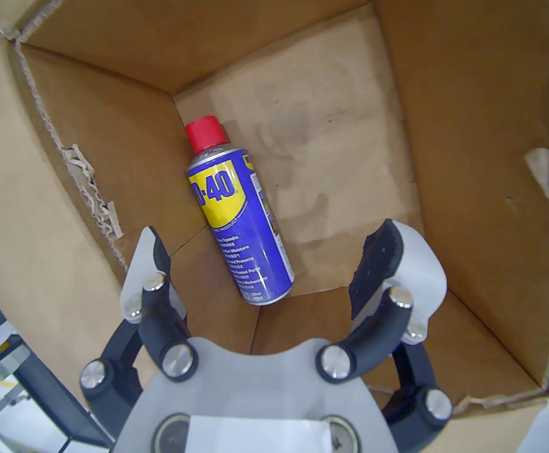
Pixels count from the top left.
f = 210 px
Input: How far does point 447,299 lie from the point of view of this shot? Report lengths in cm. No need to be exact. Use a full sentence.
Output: The camera depth at point 447,299 is 21 cm.
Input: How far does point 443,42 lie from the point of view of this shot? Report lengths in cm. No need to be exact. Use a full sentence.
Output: The camera depth at point 443,42 is 11 cm.
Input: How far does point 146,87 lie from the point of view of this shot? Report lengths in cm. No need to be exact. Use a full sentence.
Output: The camera depth at point 146,87 is 18 cm.
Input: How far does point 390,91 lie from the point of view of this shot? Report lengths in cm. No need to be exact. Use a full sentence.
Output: The camera depth at point 390,91 is 19 cm.
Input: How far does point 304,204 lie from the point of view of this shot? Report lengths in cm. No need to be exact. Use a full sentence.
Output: The camera depth at point 304,204 is 24 cm.
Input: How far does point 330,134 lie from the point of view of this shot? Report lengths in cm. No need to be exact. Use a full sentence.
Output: The camera depth at point 330,134 is 21 cm.
